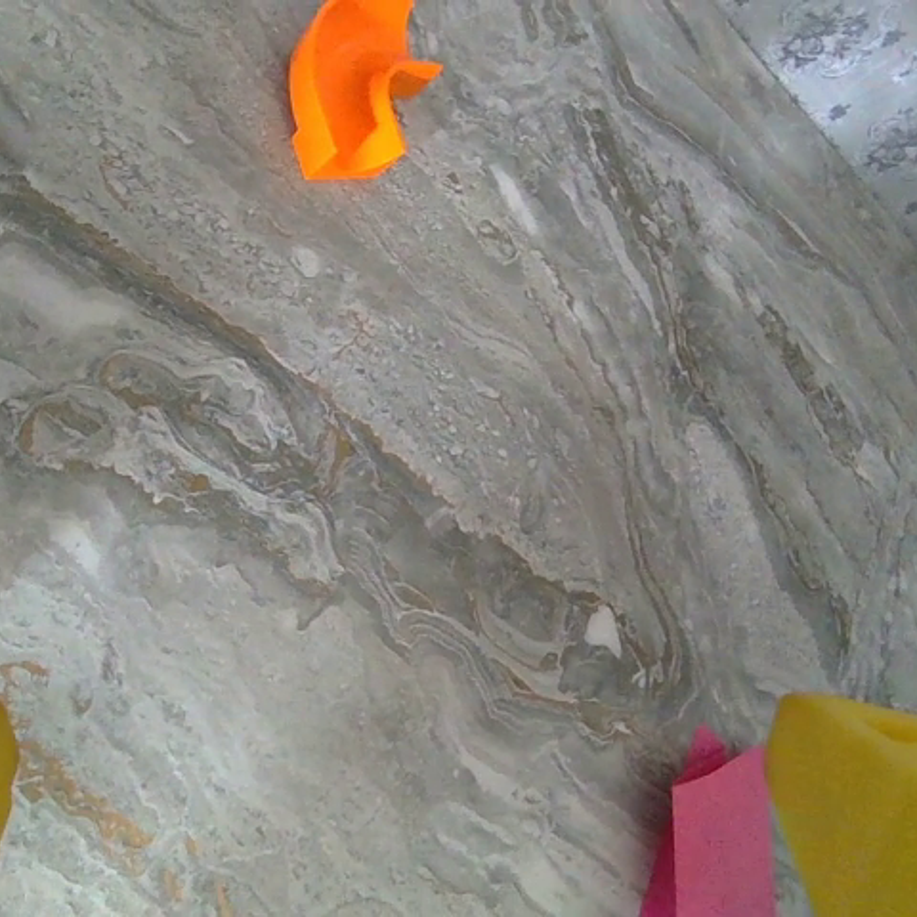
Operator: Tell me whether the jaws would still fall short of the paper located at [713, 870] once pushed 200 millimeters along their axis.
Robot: No
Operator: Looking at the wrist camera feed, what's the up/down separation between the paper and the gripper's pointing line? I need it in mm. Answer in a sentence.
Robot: Viewed through the wrist-mounted camera, the paper is displaced vertically from the gripper's boresight by 186 millimeters down.
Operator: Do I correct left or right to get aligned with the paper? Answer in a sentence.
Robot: Aligning the TCP with the paper requires a shift to the right.
